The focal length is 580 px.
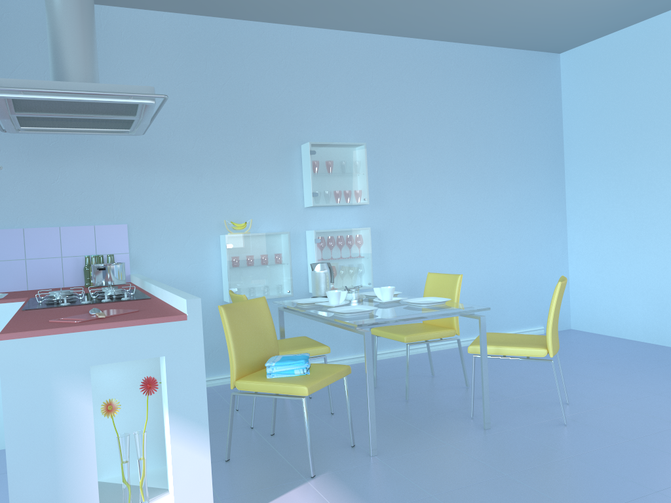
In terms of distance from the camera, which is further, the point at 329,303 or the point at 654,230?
the point at 654,230

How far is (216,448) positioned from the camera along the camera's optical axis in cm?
276

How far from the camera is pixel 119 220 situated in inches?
146

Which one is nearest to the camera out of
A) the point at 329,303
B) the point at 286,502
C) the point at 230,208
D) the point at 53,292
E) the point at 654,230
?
the point at 286,502

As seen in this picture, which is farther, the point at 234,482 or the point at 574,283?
the point at 574,283

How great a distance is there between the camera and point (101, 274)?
2807 millimetres

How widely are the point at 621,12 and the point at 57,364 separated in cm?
439

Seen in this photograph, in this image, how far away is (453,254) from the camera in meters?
4.77

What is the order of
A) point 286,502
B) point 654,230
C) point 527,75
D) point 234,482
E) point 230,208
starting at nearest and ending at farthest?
point 286,502 < point 234,482 < point 230,208 < point 654,230 < point 527,75

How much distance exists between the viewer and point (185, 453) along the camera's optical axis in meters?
1.94

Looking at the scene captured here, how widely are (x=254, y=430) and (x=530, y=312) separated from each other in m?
3.04

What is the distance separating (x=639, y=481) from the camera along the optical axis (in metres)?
2.19

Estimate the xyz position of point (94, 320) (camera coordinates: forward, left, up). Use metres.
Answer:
(1.91, 0.79, -0.23)

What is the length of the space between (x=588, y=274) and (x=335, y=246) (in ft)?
7.95

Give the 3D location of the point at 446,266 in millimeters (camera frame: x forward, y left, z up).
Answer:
(4744, -907, -126)

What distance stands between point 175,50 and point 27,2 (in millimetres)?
883

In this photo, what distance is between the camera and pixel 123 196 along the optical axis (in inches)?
146

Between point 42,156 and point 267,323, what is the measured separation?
185 centimetres

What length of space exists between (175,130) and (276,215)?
891 mm

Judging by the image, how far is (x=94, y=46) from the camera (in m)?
2.65

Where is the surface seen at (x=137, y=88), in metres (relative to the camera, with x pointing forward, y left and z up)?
(2.40, 0.82, 0.68)

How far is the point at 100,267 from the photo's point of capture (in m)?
2.81
